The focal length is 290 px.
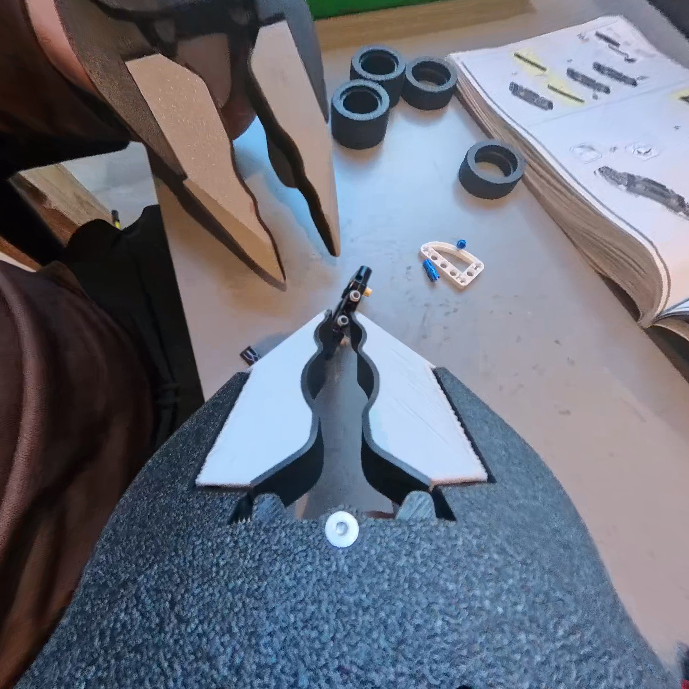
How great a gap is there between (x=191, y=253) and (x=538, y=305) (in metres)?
0.231

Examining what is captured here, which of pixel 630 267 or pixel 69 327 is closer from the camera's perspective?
pixel 630 267

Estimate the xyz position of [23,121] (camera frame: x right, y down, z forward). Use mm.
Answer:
(-213, -148, 192)

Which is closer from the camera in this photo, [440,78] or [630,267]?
[630,267]

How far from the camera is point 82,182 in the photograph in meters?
1.040

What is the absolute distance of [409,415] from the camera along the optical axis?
8.0 cm

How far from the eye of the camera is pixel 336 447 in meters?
0.158

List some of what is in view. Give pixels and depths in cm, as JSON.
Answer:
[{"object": "open instruction booklet", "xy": [596, 149], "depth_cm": 19.9}, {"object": "small black lego assembly", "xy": [348, 302], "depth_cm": 15.4}, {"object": "table", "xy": [388, 194], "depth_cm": 21.3}]

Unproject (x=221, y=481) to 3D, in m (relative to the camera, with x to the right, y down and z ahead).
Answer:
(-0.027, 0.030, 0.063)

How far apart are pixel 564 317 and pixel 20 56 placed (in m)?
0.340

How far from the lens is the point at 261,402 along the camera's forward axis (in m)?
0.084

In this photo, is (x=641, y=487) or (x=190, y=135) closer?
(x=190, y=135)

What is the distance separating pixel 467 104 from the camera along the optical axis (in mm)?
238

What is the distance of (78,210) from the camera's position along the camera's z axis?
733mm

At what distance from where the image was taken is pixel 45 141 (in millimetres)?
235

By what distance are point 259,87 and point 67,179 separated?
947 millimetres

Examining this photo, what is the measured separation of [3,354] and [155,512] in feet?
0.631

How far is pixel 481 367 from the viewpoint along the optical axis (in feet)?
0.571
